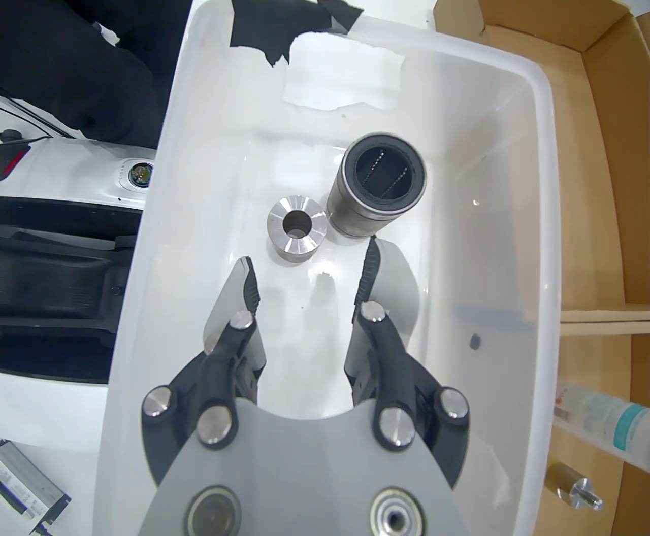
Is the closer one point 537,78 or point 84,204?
point 537,78

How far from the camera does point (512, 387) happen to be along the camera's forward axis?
0.117 meters

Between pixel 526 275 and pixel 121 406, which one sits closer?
pixel 121 406

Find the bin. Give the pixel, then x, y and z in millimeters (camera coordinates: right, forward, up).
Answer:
[539, 202], at (114, 117, 27)

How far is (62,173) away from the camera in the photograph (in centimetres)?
41.1

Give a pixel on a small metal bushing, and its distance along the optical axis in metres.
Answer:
(295, 228), 0.164 metres

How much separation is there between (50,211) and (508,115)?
68.8 cm

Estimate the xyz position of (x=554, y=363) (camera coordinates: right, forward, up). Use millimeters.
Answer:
(111, 103, -51)

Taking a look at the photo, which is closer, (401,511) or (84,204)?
(401,511)

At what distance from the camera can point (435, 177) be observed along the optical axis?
21.4 cm

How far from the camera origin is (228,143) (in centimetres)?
19.9

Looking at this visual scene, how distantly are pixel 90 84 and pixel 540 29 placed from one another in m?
0.596

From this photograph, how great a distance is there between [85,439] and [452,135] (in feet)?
2.201

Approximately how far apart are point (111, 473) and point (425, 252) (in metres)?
0.230

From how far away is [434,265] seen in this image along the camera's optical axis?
20.3cm

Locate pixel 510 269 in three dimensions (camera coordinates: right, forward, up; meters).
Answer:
(0.108, 0.130, -0.008)

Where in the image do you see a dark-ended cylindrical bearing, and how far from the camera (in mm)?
(378,182), 173 mm

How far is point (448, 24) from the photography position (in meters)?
0.210

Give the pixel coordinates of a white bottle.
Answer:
(603, 410)

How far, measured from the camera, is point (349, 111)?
17.7cm

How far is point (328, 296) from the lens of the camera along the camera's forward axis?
19.7 centimetres
